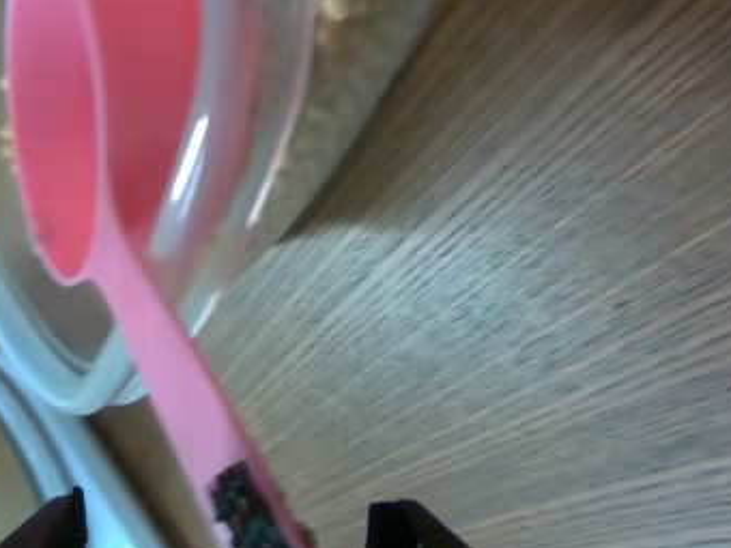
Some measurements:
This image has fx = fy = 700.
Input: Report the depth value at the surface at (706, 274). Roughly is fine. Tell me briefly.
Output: Approximately 14 cm.
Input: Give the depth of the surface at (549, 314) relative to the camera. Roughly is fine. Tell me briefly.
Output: 16 cm, roughly.
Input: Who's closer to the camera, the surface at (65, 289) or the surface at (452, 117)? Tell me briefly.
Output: The surface at (452, 117) is in front.
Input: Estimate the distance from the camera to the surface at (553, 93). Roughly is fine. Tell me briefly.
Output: 14 cm from the camera.
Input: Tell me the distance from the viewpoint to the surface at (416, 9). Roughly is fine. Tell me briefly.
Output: I'd say 13 cm.
